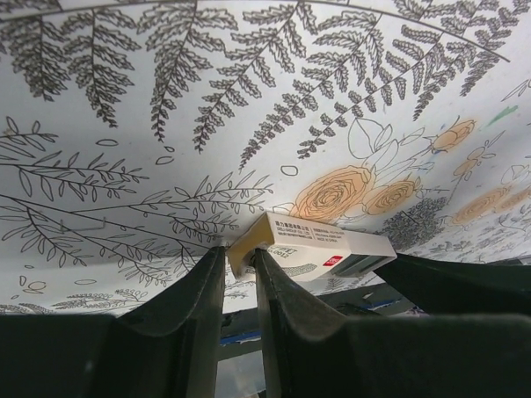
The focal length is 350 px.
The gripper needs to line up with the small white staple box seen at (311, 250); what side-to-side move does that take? 31 millimeters to the right
